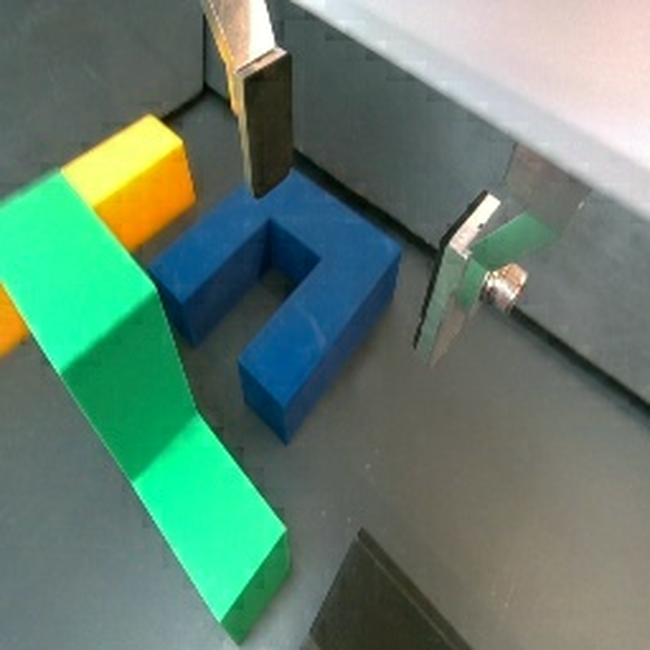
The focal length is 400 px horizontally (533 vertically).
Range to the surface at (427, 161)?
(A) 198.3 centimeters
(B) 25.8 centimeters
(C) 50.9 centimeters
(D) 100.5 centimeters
B
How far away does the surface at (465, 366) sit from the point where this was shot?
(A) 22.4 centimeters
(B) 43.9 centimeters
A
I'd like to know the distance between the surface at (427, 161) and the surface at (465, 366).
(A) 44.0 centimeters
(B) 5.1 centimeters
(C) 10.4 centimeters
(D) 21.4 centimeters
C
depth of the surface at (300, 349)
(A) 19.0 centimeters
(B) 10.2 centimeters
A
